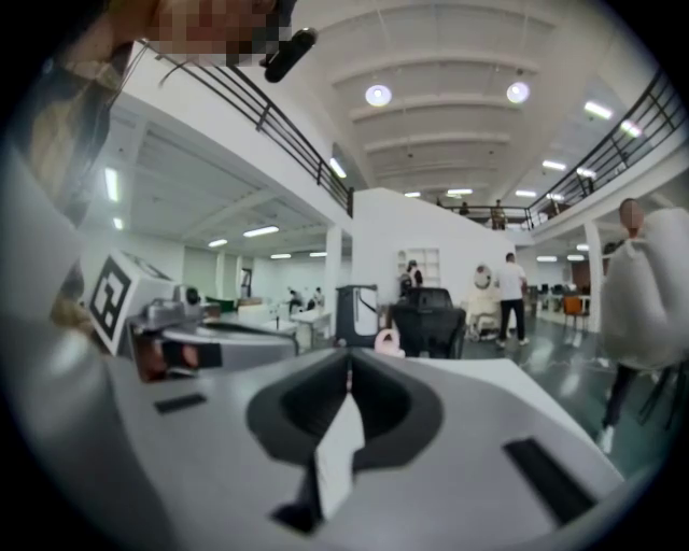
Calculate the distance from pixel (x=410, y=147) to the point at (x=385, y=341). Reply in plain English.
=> The estimated distance from the point at (x=385, y=341) to pixel (x=410, y=147) is 6.4 m.
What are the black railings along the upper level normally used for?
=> Keeping people from falling
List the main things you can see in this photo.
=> There are people, a black office chair, white tables, ceiling lights, black railings, a cube with a black-and-white marker, and parts of a grey gripper.
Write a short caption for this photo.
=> A fisheye view from a gripper looks across a bright, open workspace with a railed upper level.
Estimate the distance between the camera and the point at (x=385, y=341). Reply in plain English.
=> Seen from the camera, the point at (x=385, y=341) lies at a depth of 0.5 m.
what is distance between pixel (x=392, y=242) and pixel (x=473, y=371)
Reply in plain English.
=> distance from pixel (x=392, y=242) to pixel (x=473, y=371) is roughly 3.3 m
